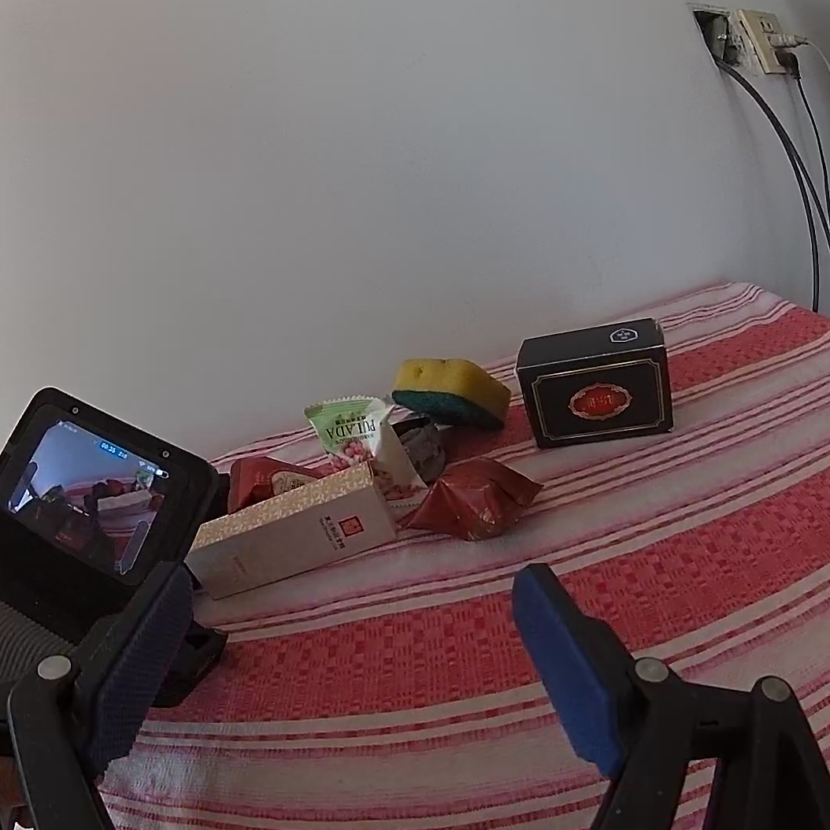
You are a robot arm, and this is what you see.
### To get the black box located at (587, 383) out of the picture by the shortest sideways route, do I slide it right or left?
right

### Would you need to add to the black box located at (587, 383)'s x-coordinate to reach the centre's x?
no

